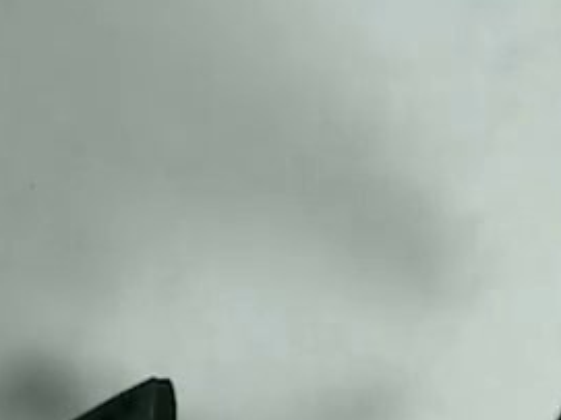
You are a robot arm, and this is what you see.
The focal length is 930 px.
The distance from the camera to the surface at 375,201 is 5.7 inches.
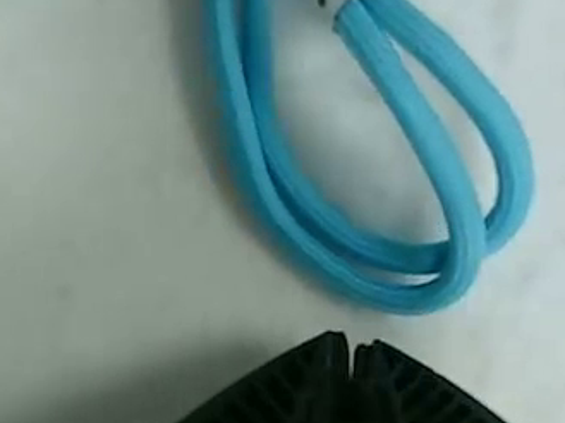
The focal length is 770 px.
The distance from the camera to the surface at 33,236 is 6.3 inches.
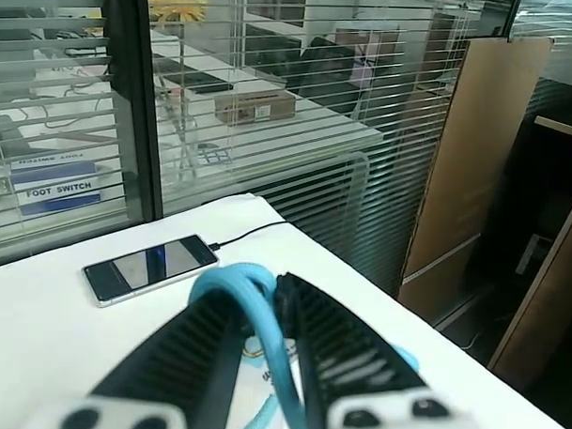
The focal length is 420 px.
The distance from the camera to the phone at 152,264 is 22.5 inches.
